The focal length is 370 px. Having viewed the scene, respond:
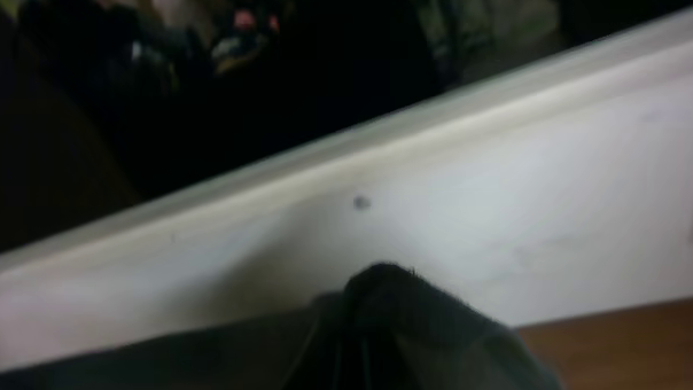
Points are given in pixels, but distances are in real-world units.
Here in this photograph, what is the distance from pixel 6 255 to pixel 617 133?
81.2cm

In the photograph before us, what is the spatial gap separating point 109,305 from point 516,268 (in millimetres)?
592

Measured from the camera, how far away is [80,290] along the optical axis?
0.542 metres

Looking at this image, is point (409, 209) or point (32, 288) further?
point (32, 288)

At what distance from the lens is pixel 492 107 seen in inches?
13.22

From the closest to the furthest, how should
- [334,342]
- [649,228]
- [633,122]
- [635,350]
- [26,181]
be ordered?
[334,342] < [633,122] < [649,228] < [635,350] < [26,181]

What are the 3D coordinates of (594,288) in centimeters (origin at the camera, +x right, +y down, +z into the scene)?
(34.2, 12.9, 50.6)

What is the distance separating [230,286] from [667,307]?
61.0 centimetres

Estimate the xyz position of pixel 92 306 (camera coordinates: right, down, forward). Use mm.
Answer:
(-389, 171, 570)

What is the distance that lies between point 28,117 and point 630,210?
5.039ft

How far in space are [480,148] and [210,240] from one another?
32.7 cm

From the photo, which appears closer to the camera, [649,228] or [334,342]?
[334,342]

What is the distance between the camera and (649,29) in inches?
12.01

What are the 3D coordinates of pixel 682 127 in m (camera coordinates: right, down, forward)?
(0.308, -0.061, 0.334)

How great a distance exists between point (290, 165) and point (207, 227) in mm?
133

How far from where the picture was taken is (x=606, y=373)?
0.484m

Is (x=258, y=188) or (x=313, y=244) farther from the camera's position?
(x=313, y=244)

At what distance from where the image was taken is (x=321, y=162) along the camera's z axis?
388 millimetres

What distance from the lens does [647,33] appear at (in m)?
0.305

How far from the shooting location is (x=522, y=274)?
19.22 inches

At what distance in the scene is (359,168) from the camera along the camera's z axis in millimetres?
378

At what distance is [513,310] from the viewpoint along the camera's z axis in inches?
21.57

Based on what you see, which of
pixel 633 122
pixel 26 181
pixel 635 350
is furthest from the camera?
pixel 26 181
